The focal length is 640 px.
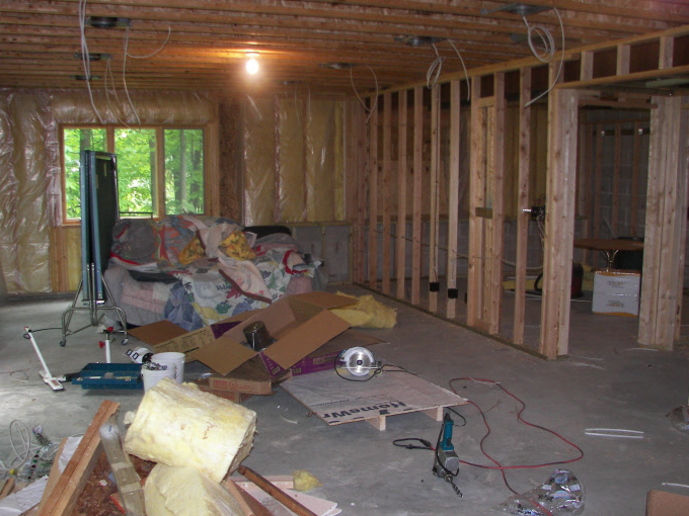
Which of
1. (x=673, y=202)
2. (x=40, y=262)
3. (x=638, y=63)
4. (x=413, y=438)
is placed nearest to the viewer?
(x=413, y=438)

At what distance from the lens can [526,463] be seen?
11.4ft

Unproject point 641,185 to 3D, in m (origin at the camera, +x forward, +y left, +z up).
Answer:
(8.96, -4.15, 1.01)

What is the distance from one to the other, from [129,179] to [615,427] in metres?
6.42

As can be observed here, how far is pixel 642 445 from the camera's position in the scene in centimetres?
371

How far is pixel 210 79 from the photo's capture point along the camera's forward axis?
7.09m

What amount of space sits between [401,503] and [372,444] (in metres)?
0.69

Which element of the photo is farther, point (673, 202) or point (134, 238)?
point (134, 238)

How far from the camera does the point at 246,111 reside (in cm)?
834

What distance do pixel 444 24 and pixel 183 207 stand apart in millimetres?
5077

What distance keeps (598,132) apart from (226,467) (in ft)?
27.3

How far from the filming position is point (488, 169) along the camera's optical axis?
6120 millimetres

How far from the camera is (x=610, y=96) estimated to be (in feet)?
16.8

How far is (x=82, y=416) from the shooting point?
412cm

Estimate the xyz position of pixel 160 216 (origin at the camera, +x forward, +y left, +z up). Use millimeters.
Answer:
(8229, 2361, 540)

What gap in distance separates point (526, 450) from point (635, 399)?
1282mm

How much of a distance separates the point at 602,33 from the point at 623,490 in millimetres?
3112

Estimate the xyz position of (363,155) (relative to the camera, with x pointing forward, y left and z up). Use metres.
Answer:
(8.57, -0.25, 1.37)

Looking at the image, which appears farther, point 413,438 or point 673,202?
point 673,202

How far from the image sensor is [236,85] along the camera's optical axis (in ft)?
24.8

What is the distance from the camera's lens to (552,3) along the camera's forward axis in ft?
12.1

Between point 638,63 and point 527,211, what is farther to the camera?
point 527,211

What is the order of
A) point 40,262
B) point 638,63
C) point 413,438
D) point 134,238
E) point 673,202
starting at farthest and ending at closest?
point 40,262 > point 134,238 > point 673,202 > point 638,63 > point 413,438
